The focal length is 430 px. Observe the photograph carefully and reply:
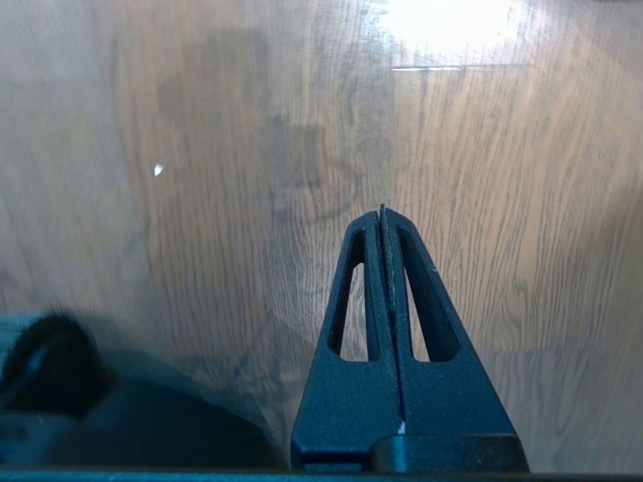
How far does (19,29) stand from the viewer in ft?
1.210

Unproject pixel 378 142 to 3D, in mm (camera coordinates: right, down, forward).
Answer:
(51, -91, 395)

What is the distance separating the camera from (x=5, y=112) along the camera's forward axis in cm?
39.9

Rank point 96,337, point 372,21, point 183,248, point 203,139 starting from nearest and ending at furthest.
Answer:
point 372,21, point 203,139, point 183,248, point 96,337

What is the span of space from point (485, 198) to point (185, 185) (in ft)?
0.958

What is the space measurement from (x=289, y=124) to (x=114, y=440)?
0.986 feet

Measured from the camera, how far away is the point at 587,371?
504 millimetres

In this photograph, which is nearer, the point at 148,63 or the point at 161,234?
the point at 148,63

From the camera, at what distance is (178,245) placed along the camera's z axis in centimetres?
44.6

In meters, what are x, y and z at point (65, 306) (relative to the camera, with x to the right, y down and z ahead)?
(-0.283, 0.072, 0.484)

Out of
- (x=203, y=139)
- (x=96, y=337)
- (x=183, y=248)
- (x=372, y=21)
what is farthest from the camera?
(x=96, y=337)

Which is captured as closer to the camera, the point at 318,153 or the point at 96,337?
the point at 318,153

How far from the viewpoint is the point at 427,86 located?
0.373 metres

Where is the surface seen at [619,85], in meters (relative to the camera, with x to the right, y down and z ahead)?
(0.268, -0.141, 0.369)

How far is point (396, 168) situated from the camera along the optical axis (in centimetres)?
40.4

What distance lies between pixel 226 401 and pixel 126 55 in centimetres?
39.3

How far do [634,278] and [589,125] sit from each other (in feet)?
0.615

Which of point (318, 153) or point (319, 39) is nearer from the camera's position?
point (319, 39)

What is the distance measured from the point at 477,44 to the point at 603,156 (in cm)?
16.6

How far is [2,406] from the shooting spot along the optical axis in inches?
14.43

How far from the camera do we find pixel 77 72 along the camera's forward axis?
382 millimetres

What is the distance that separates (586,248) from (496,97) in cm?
19.3

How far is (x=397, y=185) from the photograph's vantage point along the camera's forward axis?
41.1 centimetres
